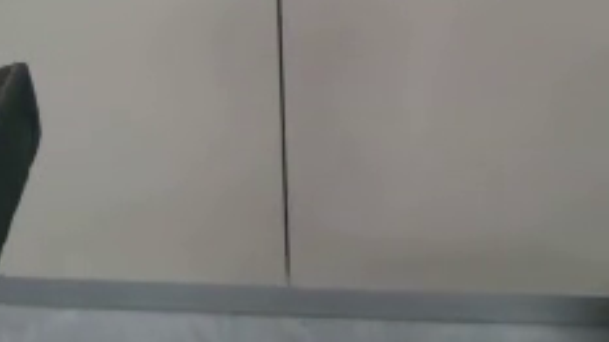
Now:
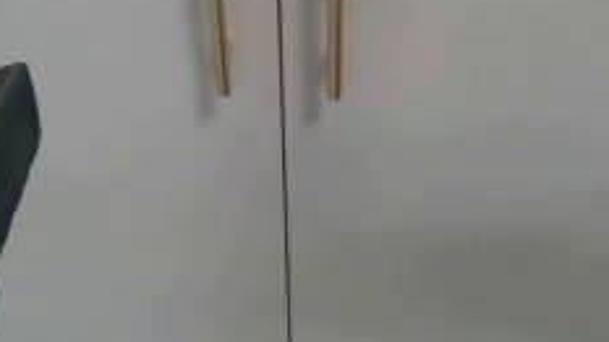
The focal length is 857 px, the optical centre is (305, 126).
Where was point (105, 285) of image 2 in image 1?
[66, 123]
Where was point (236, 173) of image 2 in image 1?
out of view
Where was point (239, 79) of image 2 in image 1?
out of view
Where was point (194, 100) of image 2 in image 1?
out of view
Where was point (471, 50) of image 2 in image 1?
out of view
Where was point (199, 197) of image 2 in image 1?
out of view
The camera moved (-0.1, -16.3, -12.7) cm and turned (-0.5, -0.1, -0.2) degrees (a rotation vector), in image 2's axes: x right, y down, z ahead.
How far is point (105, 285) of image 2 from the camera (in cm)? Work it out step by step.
In image 1: (66, 123)
Lens distortion: small
Corrected for the turn = (66, 123) rotated by (0.5, 0.1, 0.2) degrees = (68, 115)
Parallax in y = 115 - 285 = -170 px
Pixels from centre = 115 - 126 = -11 px
Depth = (focal length · move down - pixels from centre · move ahead) / parallax = (857 · (-16.3) - (-11) · (-12.7)) / (-170) = (-13969.1 - 139.7) / (-170) = -14108.8 / (-170) = 83.0 cm
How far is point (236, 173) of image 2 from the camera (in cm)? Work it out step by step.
In image 1: out of view, so can't triangulate
Depth ≈ 71.5 cm
